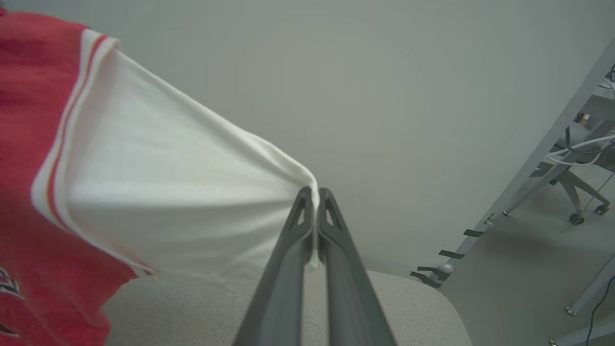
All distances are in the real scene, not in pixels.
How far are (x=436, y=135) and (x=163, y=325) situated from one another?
0.573 metres

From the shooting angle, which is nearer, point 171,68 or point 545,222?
point 171,68

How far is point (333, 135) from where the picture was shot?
517 mm

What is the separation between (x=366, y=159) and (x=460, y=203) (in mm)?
257

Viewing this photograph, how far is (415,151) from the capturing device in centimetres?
50.7

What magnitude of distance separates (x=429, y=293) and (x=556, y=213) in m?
1.837

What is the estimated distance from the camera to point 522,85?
38.0 centimetres

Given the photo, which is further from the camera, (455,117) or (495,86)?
(455,117)

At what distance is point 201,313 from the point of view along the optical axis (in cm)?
35.2

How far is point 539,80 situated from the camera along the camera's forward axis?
1.229ft

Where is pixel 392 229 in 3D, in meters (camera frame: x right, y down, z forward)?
(0.236, 0.160, 0.644)

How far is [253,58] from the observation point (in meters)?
0.453

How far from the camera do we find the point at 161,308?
0.347m

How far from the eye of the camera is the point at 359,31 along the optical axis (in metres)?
0.390

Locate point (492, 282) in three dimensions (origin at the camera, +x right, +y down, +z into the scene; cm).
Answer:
(84.7, 50.7, 104.1)

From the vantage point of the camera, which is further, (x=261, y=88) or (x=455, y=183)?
(x=455, y=183)

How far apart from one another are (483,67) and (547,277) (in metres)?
1.352

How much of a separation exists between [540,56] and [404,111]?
0.710ft

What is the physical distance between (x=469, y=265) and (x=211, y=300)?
120.1cm

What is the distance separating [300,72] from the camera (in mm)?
454

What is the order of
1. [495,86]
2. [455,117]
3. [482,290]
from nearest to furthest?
1. [495,86]
2. [455,117]
3. [482,290]

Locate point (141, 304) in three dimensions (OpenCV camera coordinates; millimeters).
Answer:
(-250, 202, 346)

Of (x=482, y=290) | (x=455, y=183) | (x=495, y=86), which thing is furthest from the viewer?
(x=482, y=290)
